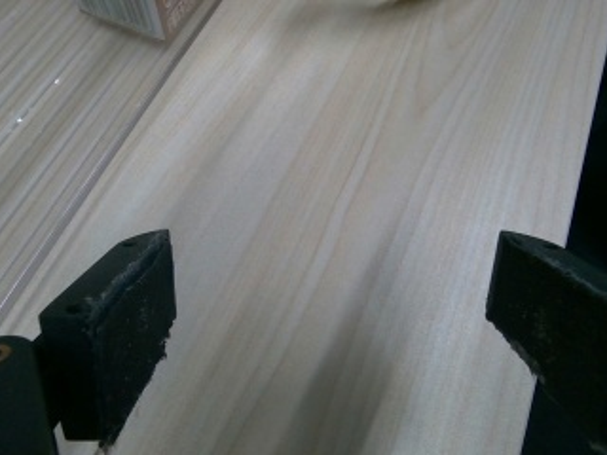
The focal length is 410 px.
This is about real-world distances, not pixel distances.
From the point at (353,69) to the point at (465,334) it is 5 inches.
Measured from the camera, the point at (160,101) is 6 inches away.
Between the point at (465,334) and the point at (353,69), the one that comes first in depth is the point at (465,334).
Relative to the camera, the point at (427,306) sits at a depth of 6 inches.
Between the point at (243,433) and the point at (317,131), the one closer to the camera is the point at (243,433).
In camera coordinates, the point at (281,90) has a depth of 7 inches.
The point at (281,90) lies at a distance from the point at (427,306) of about 4 inches.
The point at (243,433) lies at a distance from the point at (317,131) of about 4 inches.
